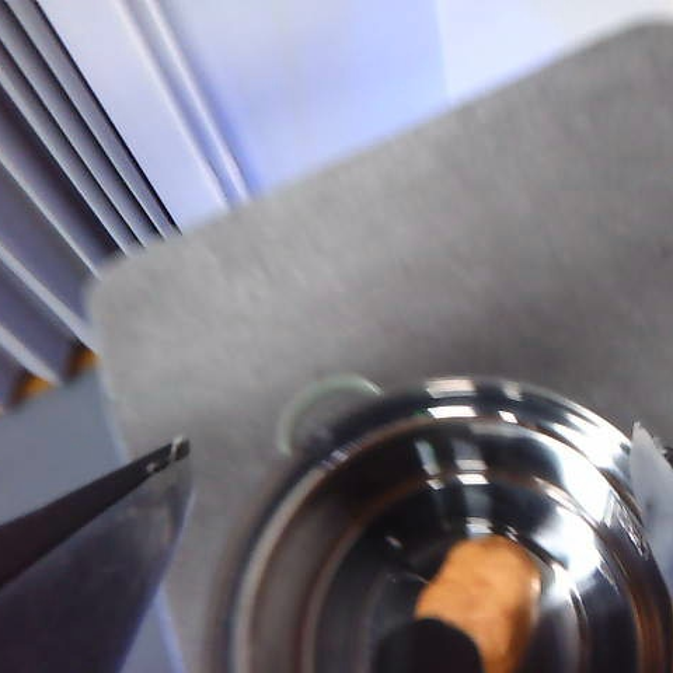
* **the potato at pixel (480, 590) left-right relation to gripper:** Right
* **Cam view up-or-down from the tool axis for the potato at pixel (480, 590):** Down
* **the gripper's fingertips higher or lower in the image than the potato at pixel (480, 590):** Higher
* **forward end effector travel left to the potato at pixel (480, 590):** 144 mm
